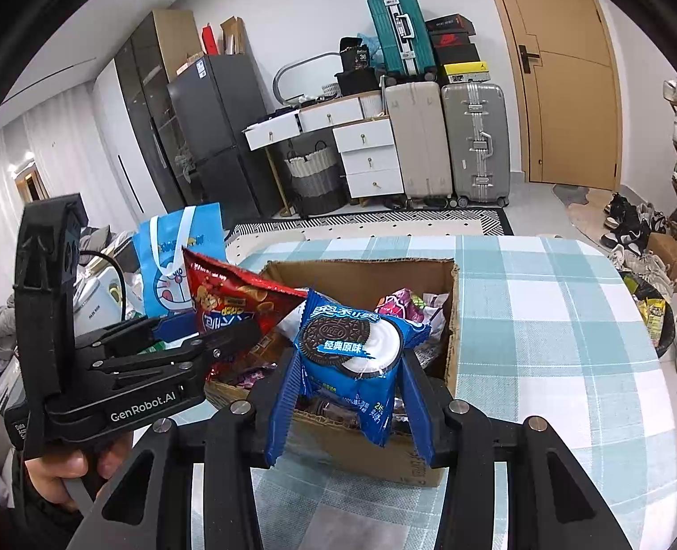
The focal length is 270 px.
What's the distance to the blue Oreo packet from the camera position? Give it in centimeters. No need to be exact.
about 12 centimetres
How much is the distance from the spot at (x=236, y=189) to the spot at (x=347, y=90)? Give it in centimeters. No need to be exact.
about 141 centimetres
is the teal checked cloth @ (x=535, y=319) more distant from the lens than the spot at (x=370, y=504)
yes
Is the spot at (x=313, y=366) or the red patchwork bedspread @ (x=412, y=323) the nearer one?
I don't see any red patchwork bedspread in this image.
Which has the lower depth value, the spot at (x=127, y=216) or the spot at (x=200, y=350)?
the spot at (x=200, y=350)
Give a pixel on a chip bag, and its distance along the optical axis in centimeters.
(x=233, y=302), 18 centimetres
